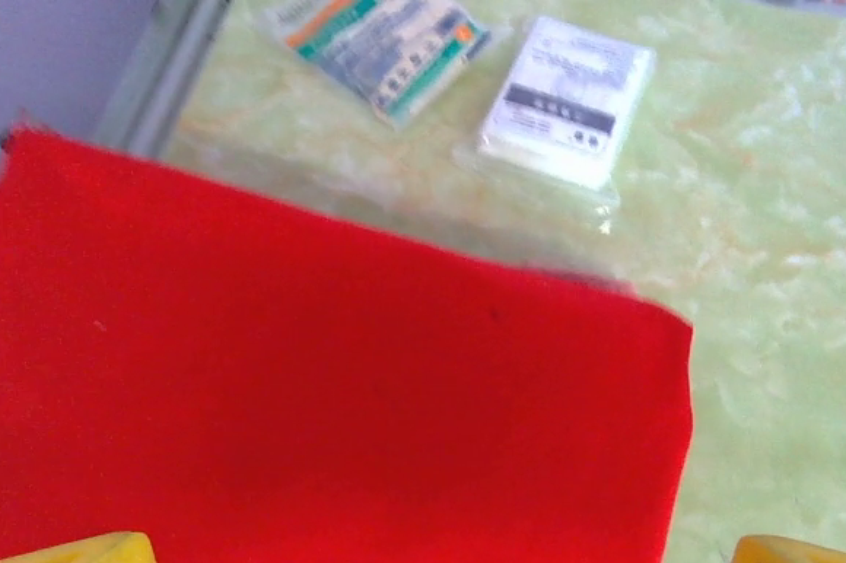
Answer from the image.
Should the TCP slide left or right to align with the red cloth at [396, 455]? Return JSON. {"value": "left"}
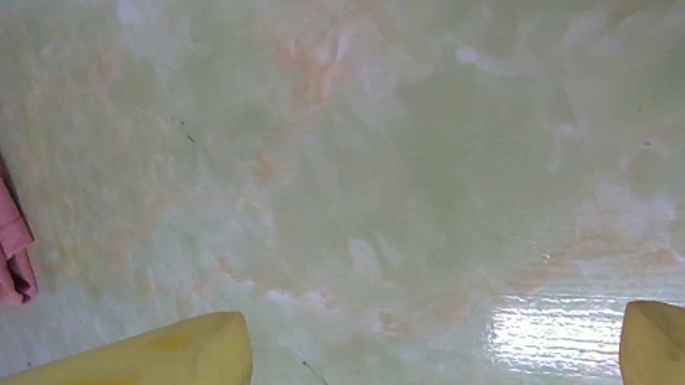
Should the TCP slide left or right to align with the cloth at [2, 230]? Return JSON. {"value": "left"}
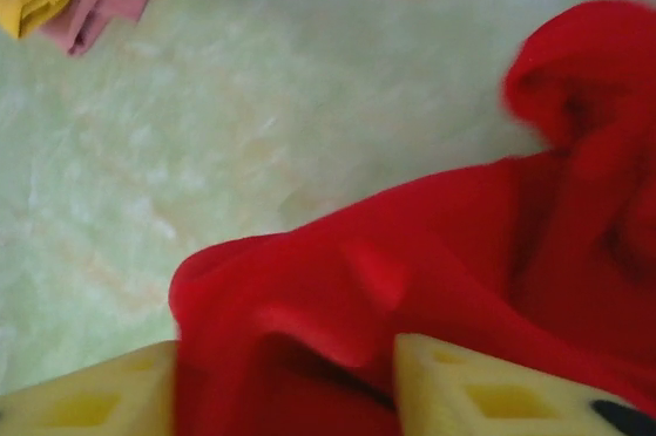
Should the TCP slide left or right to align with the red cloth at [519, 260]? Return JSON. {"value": "right"}
